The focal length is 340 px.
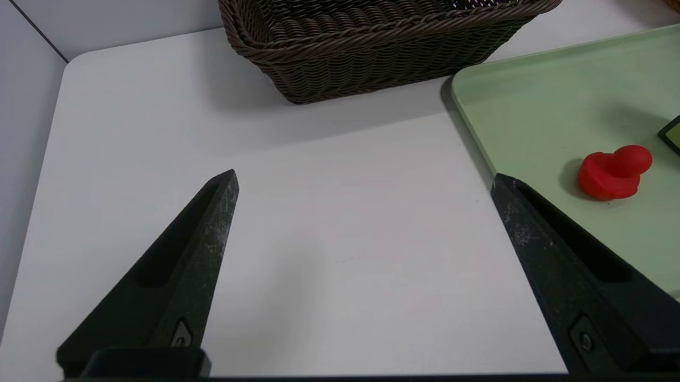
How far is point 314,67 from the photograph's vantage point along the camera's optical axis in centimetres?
30.1

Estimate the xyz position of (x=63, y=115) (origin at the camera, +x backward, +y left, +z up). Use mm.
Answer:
(-377, 308, 87)

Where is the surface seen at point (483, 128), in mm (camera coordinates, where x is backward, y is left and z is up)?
(-340, -144, 65)

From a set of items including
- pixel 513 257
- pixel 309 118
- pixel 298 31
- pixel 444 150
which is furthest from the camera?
pixel 298 31

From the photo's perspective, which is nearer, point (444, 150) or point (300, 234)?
point (300, 234)

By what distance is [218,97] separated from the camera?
0.38 metres

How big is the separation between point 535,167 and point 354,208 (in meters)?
0.17

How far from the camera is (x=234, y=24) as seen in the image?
0.28 metres

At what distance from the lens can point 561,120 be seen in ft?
1.12

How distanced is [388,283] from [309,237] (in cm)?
7.5

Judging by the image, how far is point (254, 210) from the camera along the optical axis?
0.31m

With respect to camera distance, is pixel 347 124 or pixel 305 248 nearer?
pixel 305 248

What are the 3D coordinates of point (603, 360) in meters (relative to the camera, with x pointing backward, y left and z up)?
(-0.070, -0.054, -0.034)

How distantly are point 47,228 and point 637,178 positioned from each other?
518 millimetres

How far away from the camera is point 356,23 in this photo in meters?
0.42

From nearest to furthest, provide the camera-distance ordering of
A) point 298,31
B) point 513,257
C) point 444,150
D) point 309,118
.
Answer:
point 513,257
point 444,150
point 309,118
point 298,31

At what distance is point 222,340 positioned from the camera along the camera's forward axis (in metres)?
0.26

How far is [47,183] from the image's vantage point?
0.33 metres

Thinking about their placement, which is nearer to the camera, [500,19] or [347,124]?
[500,19]

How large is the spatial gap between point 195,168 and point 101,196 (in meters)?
0.09

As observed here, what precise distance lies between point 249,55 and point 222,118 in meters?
0.11

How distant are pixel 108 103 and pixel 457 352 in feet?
1.42

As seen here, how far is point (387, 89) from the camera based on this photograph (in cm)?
37.6
